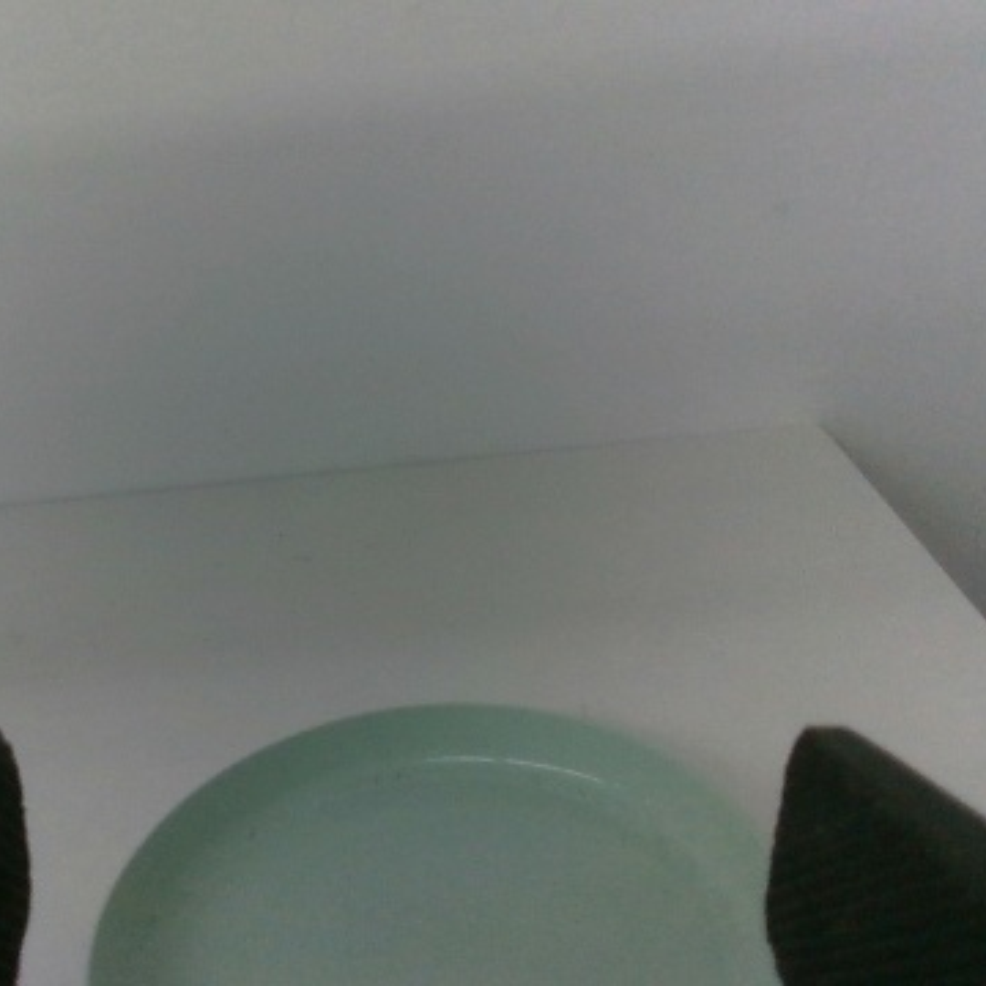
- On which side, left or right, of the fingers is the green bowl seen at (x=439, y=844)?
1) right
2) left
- 1
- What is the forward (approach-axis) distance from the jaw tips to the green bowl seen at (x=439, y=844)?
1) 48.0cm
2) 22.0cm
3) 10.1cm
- 2
